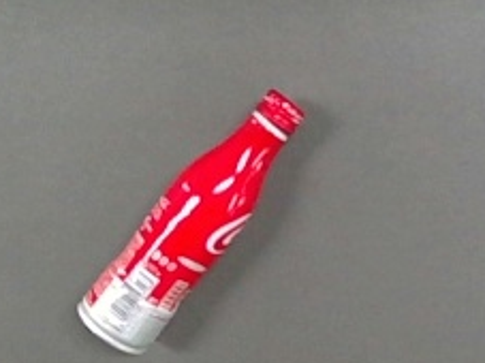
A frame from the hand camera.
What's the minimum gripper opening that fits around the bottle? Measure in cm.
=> 4.9
